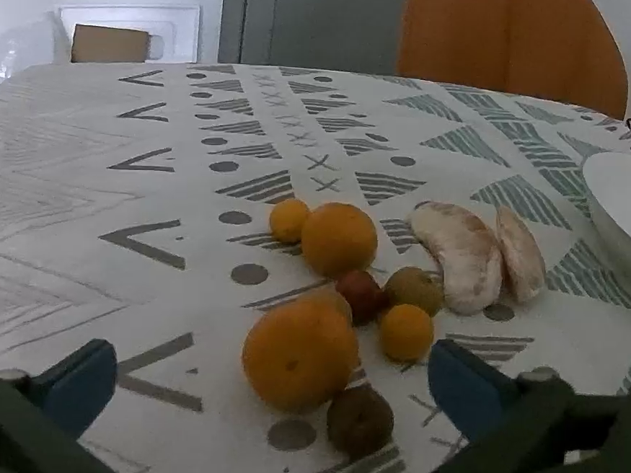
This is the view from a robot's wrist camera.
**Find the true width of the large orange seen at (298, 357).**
42 mm.

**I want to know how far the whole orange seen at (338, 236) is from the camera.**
259 mm.

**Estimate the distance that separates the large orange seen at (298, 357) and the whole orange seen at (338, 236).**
85 mm.

